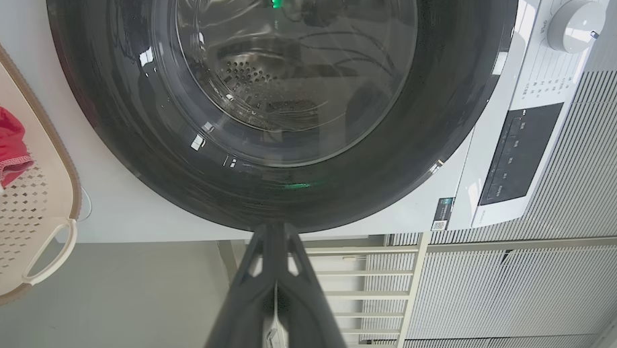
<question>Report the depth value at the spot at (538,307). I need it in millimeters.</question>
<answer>approximately 2193 millimeters</answer>
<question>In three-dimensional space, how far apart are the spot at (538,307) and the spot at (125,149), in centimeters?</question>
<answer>approximately 266.3 centimeters</answer>
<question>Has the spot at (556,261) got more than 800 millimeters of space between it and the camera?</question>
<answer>yes</answer>
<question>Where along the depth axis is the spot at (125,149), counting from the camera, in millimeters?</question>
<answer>approximately 416 millimeters</answer>
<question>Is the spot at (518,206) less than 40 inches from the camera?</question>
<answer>yes</answer>
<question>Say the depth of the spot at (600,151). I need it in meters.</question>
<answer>approximately 1.624 meters</answer>
